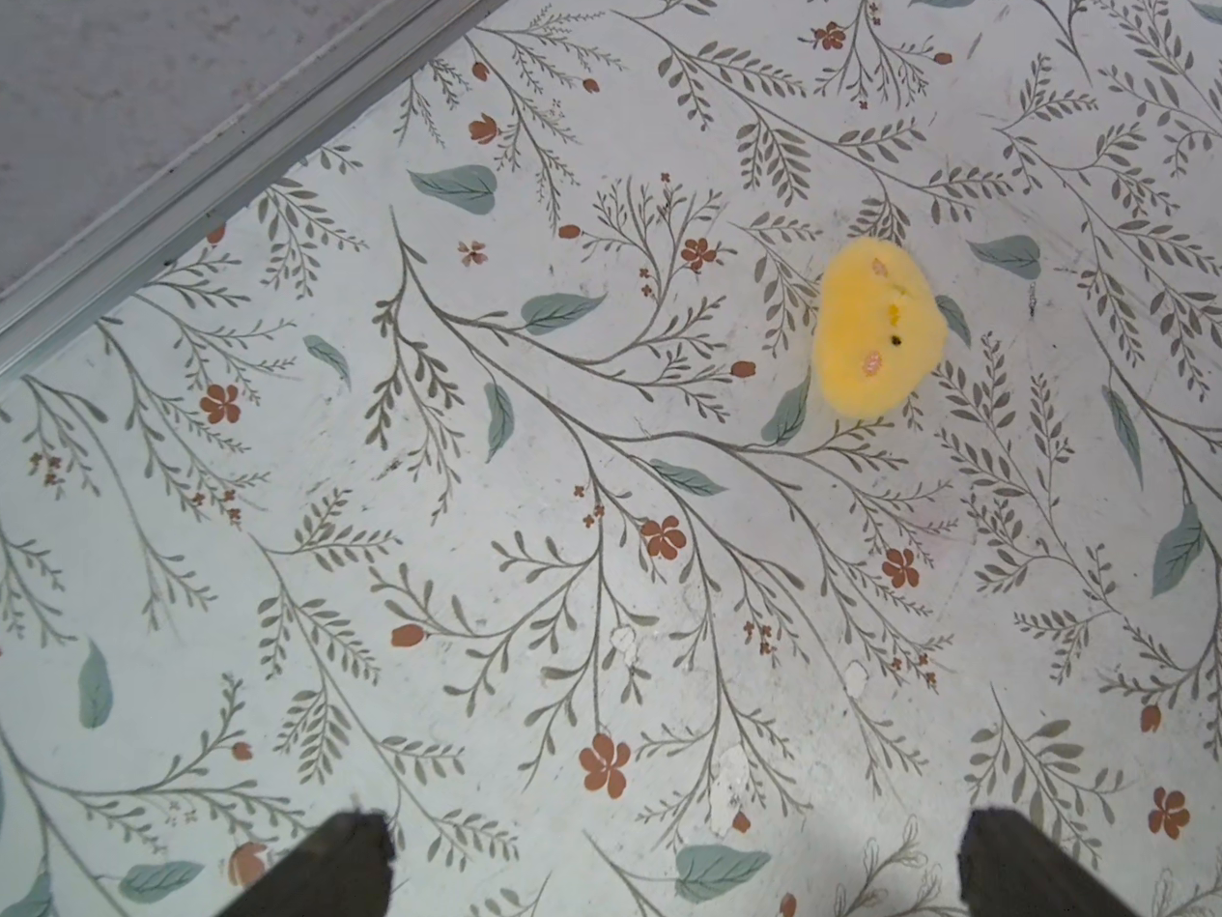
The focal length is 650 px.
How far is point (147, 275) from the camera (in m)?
0.238
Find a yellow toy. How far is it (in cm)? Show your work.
Pixel: (882, 329)
Edge pixels: (868, 418), (893, 244)
Apparent span = √((893 - 868)² + (418 - 244)²) = 176 px
Physical span ≈ 6.1 cm
Distance = focal length × physical span / apparent span = 650 × 6.1 / 176 = 22.5 cm
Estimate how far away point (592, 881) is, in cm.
21.3
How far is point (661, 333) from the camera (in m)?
0.247
